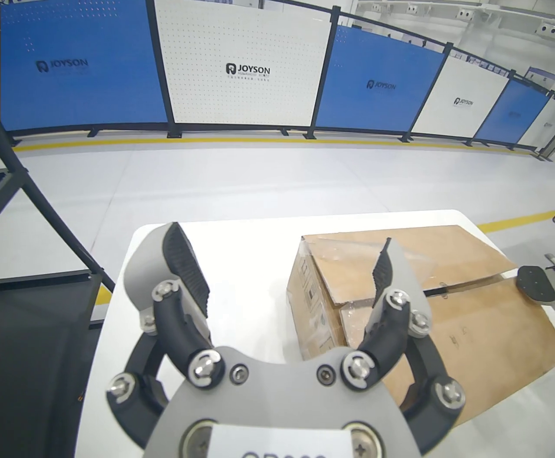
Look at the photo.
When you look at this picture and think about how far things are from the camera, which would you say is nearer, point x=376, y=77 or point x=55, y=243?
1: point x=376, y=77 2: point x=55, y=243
2: point x=55, y=243

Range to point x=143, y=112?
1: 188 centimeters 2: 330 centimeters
1: 188 centimeters

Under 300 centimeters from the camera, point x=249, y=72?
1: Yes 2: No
1: Yes

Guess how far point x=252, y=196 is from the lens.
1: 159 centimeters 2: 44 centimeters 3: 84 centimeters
1: 159 centimeters

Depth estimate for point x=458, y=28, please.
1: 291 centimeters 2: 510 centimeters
1: 291 centimeters

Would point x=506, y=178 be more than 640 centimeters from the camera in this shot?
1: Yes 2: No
2: No

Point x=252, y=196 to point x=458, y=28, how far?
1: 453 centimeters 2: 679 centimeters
1: 453 centimeters

